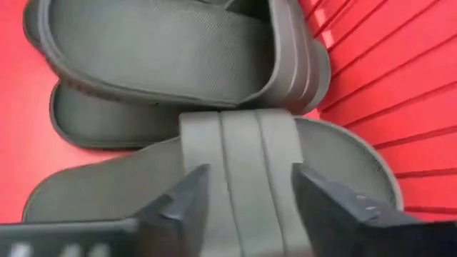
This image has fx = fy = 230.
How far must I push the gripper forward so the fingertips line up with the bin @ x=388, y=38, in centimetres? Round it. -> 14 cm from the fingertips.
Determine the left-right offset of the bin @ x=388, y=38 from the fingertips. (in centimetres) Round it. -> Roughly 14 cm to the right.
camera view, up or down, to get the fingers pointed at the bin @ x=388, y=38 -> The gripper should go up.
